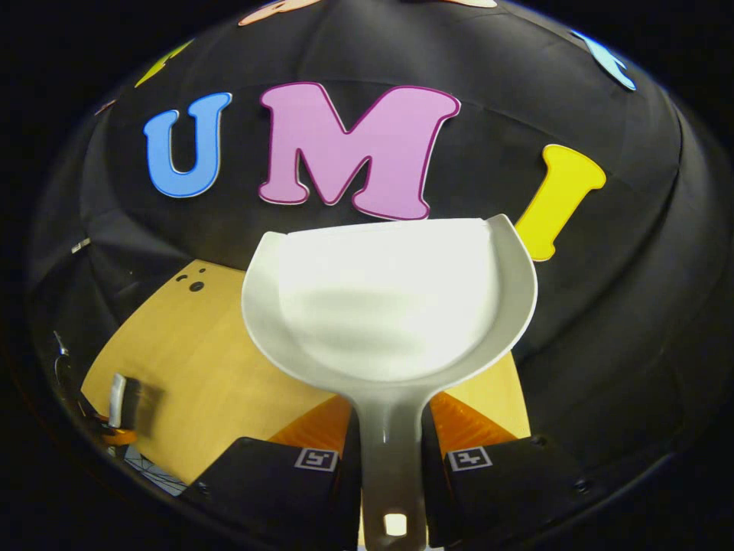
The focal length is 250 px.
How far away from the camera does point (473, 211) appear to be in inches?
17.58

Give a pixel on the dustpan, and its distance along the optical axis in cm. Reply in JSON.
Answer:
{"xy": [389, 305], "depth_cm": 16.7}

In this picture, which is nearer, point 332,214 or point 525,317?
point 525,317

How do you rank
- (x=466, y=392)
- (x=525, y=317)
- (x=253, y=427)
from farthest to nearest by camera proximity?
(x=466, y=392) → (x=253, y=427) → (x=525, y=317)

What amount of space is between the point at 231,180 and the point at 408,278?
0.522 metres

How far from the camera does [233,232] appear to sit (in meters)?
0.594

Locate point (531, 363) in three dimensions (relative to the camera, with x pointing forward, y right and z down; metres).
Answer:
(0.592, 0.510, 0.315)

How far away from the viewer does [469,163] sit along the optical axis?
371mm

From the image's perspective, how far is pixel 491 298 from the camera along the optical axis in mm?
151

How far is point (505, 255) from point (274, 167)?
46.1 centimetres

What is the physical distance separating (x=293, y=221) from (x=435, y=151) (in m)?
0.350

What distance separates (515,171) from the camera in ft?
1.165

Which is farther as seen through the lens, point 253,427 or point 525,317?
point 253,427

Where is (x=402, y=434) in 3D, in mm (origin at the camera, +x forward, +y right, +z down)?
(87, 14, 81)

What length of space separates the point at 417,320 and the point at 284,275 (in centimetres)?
11.2

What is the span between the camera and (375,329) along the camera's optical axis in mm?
162

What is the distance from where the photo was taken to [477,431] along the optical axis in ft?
0.251

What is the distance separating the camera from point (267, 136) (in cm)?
38.0
